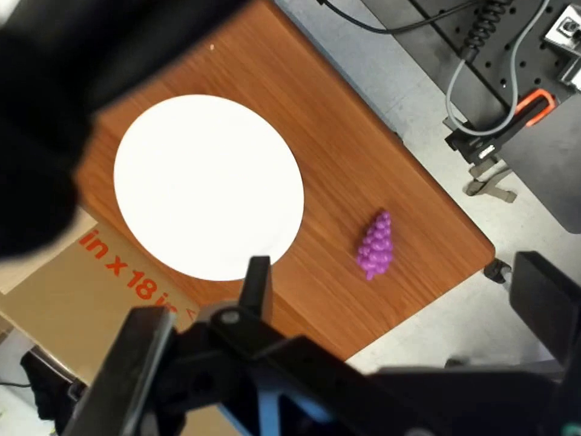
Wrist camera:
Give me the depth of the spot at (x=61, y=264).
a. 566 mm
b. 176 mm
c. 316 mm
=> a.
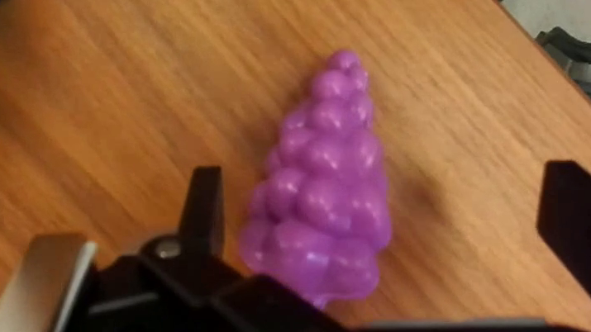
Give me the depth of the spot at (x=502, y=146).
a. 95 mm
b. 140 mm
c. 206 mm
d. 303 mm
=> c.
